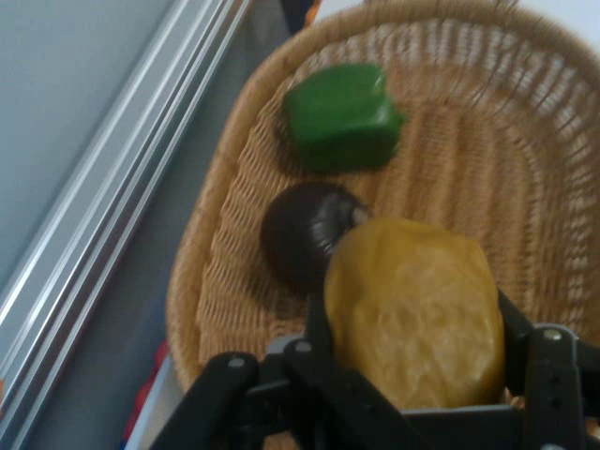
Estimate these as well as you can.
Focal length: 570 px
### Less than 0.93 meters from the camera: is that where the green bell pepper at (343, 117) is? Reply YES or NO.
YES

### The basket at (487, 169) and the dark purple onion at (306, 233): which of them is farther from the lens?
The basket

### How far into the scene is the surface at (46, 388), counting from the camera? Answer in meters. Roughly is fine.
0.49 meters

### From this vantage point, how far off is the surface at (194, 27)? Answer in meters. Roughly is fine.
0.57 meters

### How far off is the surface at (260, 103) from whoever took this picture? Answer in meters. Roughly is fine.
0.43 meters

### Give me the range from the camera to the surface at (350, 388). Answer in meters. Roughly is fine.
0.11 meters

### is the camera less than 0.3 meters away from the surface at (46, 280)
Reply YES or NO.
NO

